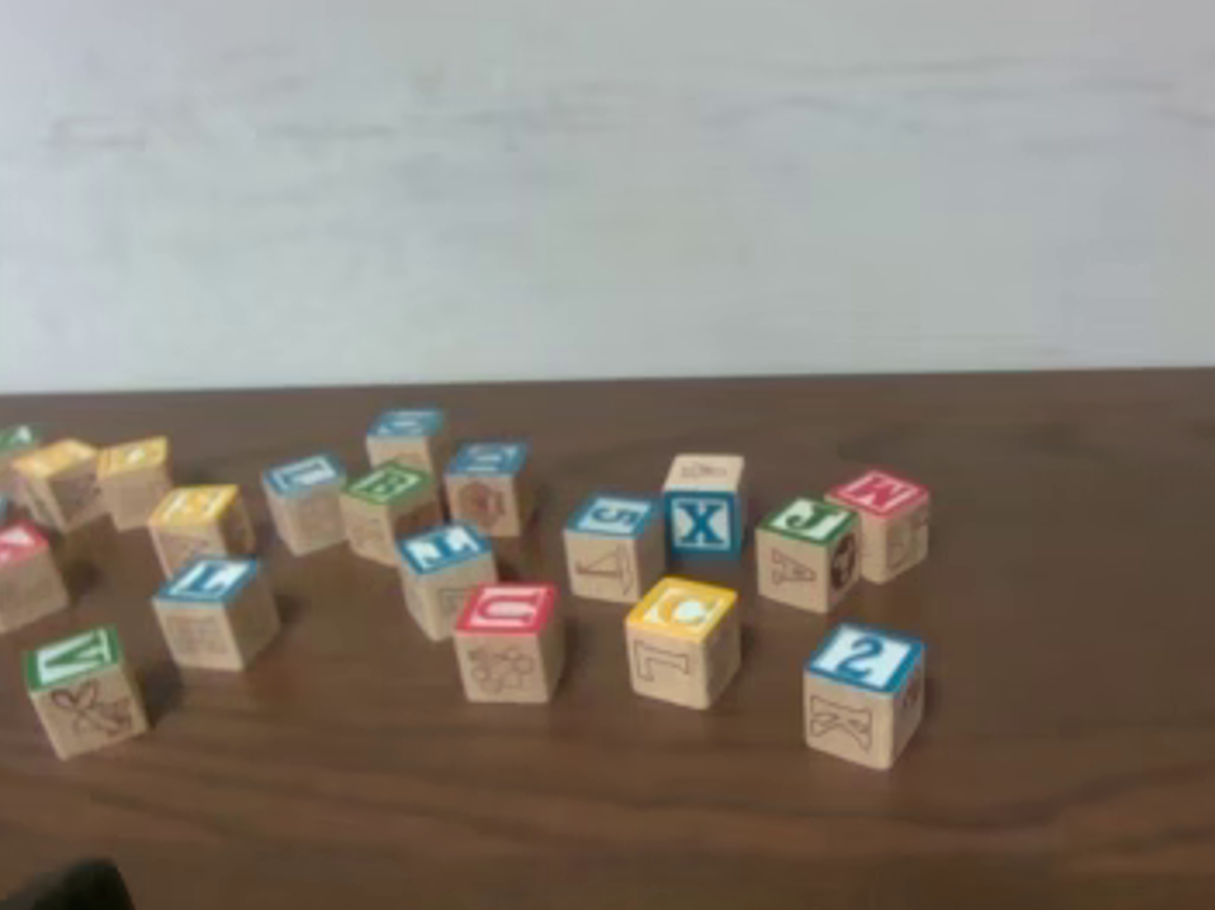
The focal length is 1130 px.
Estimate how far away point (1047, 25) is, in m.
0.52
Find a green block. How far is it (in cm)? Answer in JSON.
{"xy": [81, 655], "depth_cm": 37.7}
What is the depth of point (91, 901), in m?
0.09
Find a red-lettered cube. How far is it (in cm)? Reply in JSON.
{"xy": [510, 638], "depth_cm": 37.4}
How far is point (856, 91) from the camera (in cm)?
54.2
